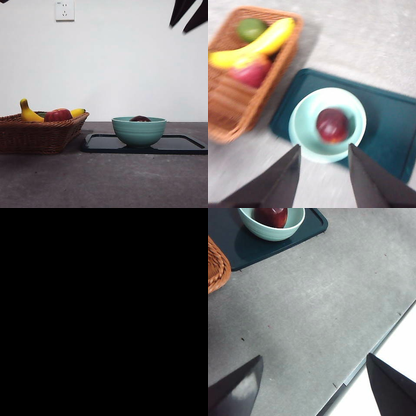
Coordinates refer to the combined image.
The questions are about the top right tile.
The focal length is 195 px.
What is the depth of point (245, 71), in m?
0.36
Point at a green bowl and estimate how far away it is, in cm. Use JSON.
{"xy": [307, 147], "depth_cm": 31.3}
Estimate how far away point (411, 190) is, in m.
0.07
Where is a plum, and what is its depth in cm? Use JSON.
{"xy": [332, 126], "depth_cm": 30.5}
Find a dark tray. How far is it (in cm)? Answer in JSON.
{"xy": [398, 126], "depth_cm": 33.8}
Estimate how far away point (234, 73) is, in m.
0.37
